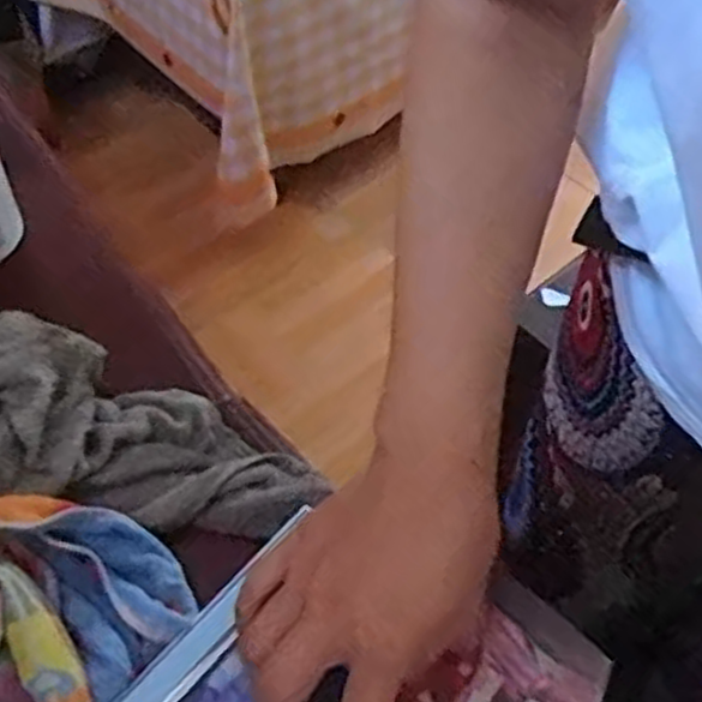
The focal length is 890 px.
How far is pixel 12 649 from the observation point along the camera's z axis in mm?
460

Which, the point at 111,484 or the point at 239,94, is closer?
the point at 111,484

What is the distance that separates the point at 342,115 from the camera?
146.1 cm

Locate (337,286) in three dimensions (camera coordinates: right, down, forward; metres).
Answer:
(-0.023, -0.112, 1.523)

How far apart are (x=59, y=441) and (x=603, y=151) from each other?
353 mm

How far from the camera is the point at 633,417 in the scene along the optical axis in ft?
1.687

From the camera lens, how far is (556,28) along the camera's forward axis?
389mm

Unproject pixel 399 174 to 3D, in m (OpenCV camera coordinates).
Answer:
(0.083, -0.309, 1.547)

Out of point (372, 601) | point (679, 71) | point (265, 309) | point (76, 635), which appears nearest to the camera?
point (679, 71)

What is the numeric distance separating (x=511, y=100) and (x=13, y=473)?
0.348 meters

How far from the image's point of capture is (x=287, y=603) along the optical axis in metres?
0.415

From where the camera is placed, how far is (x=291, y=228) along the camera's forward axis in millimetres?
1517

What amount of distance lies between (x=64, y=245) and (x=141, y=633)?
1.133 meters

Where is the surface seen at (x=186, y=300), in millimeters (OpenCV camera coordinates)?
(-272, -84, 1458)

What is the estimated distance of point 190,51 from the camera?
1.354 meters

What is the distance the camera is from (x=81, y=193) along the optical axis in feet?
4.993

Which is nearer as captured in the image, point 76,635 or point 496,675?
point 496,675

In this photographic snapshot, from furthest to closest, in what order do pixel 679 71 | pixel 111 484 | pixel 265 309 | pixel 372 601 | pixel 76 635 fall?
pixel 265 309 → pixel 111 484 → pixel 76 635 → pixel 372 601 → pixel 679 71

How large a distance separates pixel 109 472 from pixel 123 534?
0.048 m

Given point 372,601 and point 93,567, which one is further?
point 93,567

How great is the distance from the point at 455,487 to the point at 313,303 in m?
1.136

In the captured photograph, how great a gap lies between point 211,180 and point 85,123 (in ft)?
0.840

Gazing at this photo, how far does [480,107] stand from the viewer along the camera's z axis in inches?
15.46
